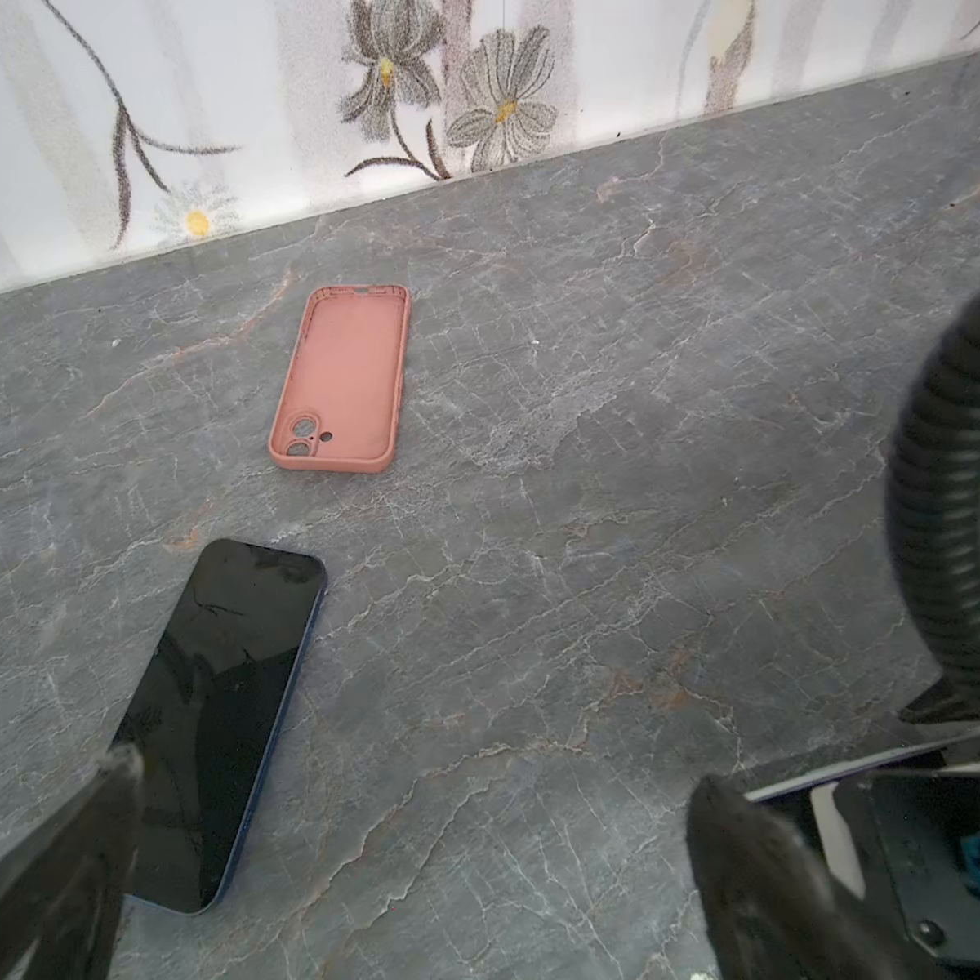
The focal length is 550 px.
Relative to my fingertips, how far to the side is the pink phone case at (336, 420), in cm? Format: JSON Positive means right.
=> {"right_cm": -4.3}
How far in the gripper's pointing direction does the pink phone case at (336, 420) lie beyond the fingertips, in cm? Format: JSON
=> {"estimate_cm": 26.0}
